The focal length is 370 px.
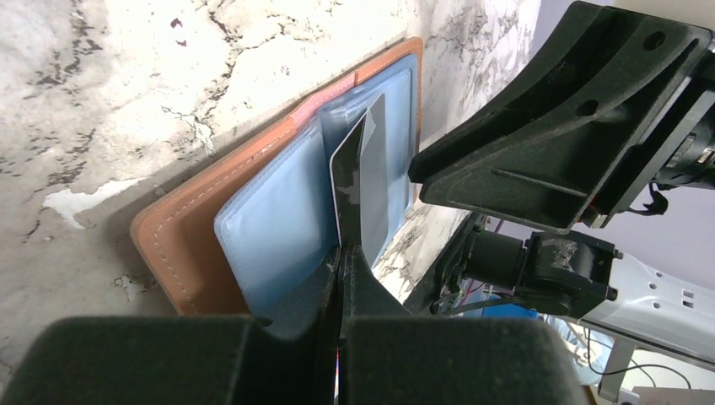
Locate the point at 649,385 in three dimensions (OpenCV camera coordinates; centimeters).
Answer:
(59.1, 36.4, 74.1)

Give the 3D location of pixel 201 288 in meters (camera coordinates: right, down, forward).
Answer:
(-0.044, 0.022, 0.099)

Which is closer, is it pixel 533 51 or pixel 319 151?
pixel 319 151

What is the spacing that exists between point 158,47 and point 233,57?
21 mm

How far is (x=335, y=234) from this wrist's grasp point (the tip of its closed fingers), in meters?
0.008

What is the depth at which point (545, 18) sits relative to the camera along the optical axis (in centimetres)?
54.7

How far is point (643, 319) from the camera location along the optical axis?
1.158ft

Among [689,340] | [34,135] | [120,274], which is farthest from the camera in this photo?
[689,340]

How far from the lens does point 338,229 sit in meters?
0.143

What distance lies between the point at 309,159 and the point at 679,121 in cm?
16.3

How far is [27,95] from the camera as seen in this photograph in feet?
0.213

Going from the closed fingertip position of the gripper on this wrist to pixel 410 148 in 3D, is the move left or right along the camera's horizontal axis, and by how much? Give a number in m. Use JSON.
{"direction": "right", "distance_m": 0.034}

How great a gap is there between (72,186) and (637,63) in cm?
19.6

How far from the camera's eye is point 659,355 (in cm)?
69.8

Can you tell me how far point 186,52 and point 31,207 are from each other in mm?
47

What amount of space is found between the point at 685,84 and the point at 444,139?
0.101 meters

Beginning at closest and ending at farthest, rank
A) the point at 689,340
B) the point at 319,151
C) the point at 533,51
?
the point at 319,151, the point at 689,340, the point at 533,51

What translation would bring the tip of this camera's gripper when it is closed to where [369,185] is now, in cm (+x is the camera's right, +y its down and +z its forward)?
(1.1, -2.8, 0.9)

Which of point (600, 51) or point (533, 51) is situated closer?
point (600, 51)

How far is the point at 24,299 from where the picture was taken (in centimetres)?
7.2

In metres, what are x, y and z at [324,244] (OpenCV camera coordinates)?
(-0.014, 0.014, 0.141)

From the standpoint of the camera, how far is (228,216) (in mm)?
92

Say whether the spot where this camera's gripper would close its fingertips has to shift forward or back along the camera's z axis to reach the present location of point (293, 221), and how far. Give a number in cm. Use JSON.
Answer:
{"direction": "back", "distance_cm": 3.0}

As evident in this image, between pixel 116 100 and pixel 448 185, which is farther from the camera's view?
pixel 448 185

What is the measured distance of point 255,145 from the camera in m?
0.105

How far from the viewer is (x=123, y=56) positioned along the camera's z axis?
0.076 metres
